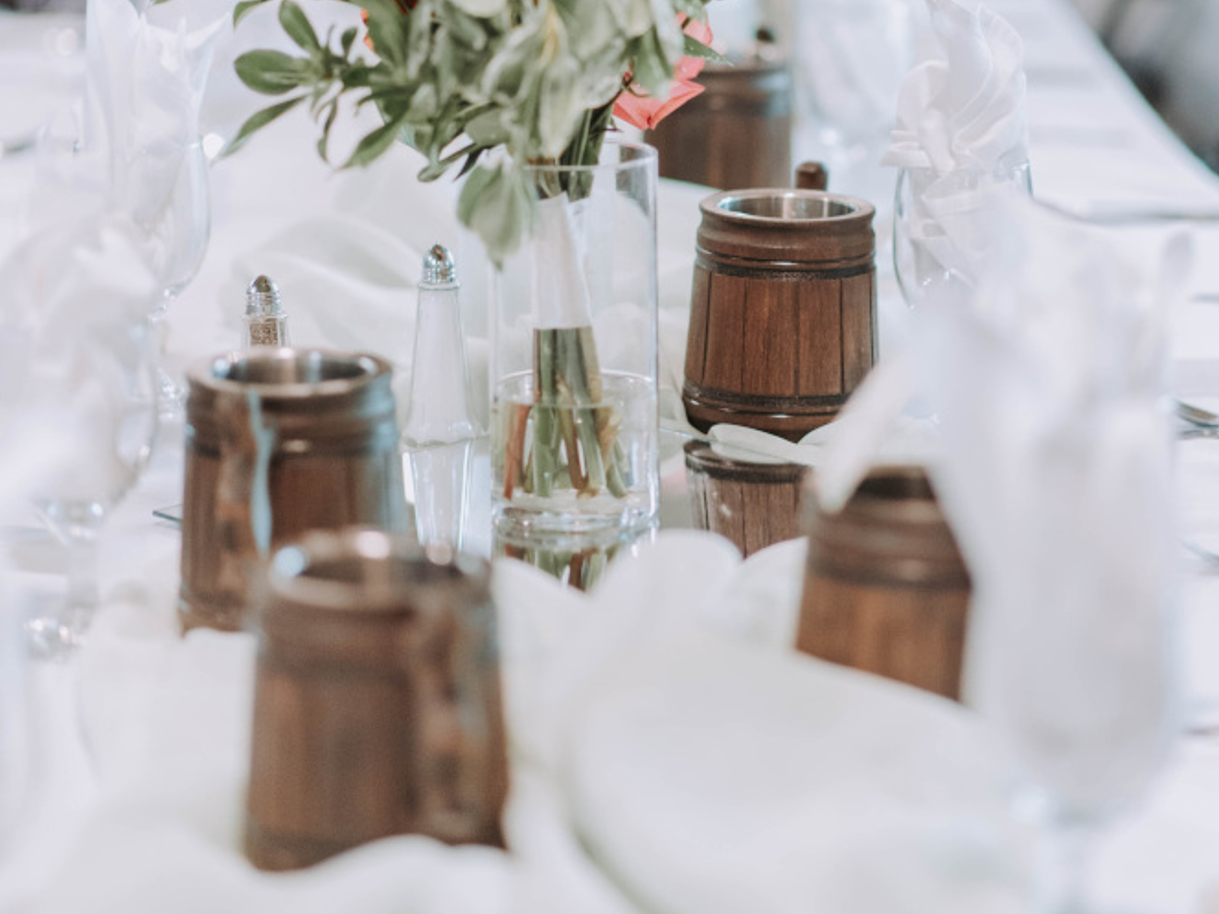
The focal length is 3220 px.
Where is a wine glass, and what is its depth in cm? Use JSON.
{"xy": [175, 252], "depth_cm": 171.3}
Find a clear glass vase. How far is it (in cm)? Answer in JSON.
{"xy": [581, 357], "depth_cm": 158.8}
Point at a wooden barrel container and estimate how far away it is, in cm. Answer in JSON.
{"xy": [372, 701], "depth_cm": 122.8}
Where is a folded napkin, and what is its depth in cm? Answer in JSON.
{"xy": [1061, 502], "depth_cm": 119.0}
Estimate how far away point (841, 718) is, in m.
1.297
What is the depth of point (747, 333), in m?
1.722
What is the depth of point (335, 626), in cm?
122.2
